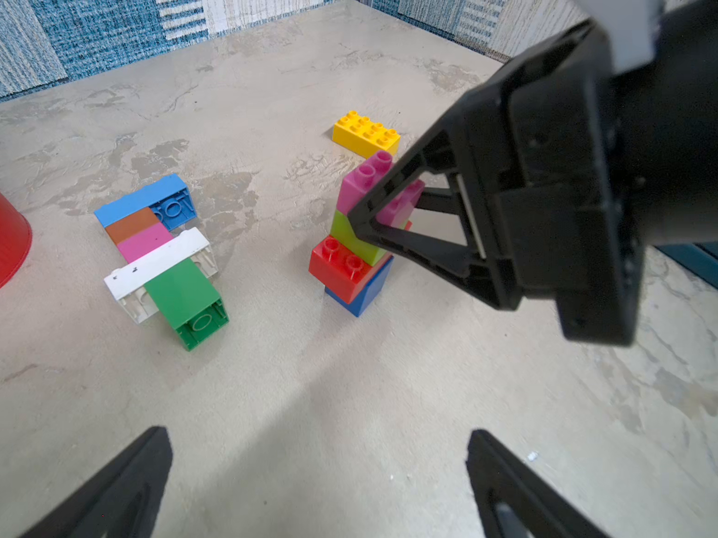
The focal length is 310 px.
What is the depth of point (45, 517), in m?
0.06
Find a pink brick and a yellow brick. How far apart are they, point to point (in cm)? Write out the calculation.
Pink brick: at (135, 247), depth ≈ 20.1 cm
Yellow brick: at (362, 135), depth ≈ 31.7 cm
Difference across the image ≈ 19.8 cm
Depth difference = 31.7 - 20.1 = 11.6 cm
Total distance = √(difference across the image² + depth difference²) = √(19.8² + 11.6²) = 22.9 cm
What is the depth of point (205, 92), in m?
0.38
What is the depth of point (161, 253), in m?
0.20
